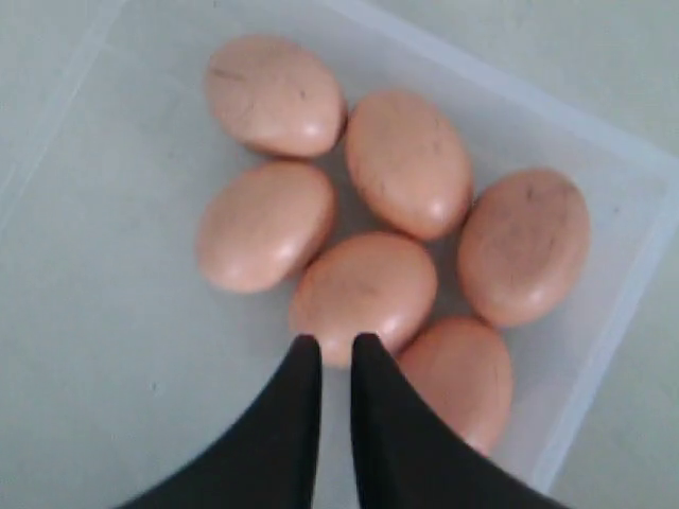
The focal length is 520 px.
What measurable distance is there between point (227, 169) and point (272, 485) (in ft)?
0.589

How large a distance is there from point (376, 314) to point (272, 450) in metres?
0.102

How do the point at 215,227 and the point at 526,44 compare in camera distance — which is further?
the point at 526,44

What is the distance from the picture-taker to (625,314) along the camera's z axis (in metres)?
0.211

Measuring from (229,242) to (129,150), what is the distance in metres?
0.084

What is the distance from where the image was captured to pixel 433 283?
0.587 ft

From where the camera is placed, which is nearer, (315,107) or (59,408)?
(315,107)

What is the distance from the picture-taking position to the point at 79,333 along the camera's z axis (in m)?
0.227

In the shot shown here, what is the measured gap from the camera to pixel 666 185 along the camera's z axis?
21.5 cm

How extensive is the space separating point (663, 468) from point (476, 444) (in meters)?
0.093

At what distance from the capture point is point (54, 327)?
229mm

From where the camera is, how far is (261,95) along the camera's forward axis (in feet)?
0.614

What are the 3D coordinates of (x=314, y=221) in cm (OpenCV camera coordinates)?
(-0.8, -0.4, 18.4)

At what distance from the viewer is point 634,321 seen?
0.211 metres

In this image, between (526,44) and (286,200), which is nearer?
(286,200)

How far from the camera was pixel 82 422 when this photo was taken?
222 millimetres

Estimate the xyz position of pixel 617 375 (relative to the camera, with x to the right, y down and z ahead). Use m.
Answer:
(0.111, 0.057, 0.209)

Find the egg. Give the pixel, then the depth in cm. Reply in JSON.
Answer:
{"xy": [363, 296], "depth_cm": 17.5}
